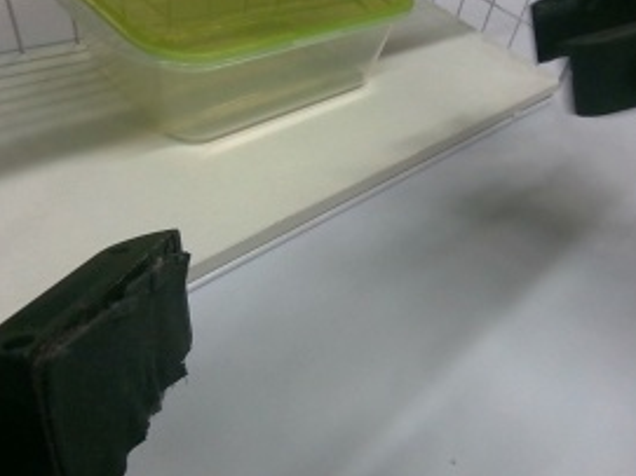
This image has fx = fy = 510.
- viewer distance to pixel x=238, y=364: 18.1 centimeters
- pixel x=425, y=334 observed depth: 19.9 centimeters
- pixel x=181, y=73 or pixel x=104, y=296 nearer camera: pixel x=104, y=296
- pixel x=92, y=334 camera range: 6.7 centimeters
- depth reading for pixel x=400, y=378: 18.4 centimeters
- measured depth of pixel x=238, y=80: 21.9 centimeters
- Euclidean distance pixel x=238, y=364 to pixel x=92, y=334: 11.9 centimeters
